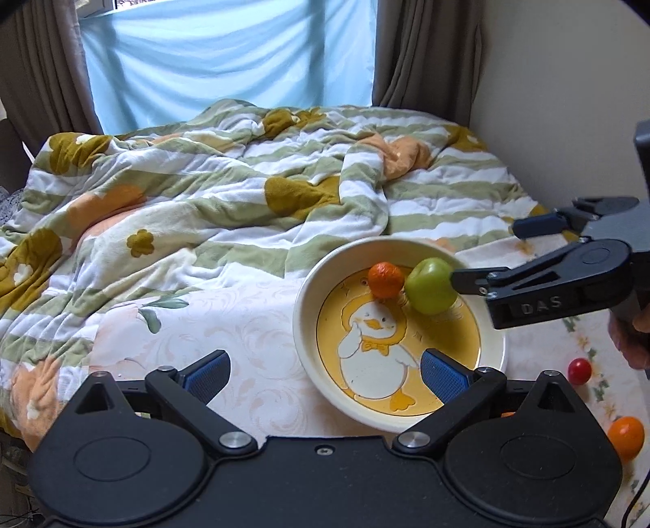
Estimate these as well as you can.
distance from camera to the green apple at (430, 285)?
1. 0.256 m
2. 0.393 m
1
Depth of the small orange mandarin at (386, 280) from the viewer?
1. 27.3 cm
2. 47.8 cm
1
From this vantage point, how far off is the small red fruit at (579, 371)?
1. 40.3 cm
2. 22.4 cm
2
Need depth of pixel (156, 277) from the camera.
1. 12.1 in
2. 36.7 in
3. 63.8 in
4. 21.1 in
4
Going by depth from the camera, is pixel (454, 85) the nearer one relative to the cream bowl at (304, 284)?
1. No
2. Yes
1
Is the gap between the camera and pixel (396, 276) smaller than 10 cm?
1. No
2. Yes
1
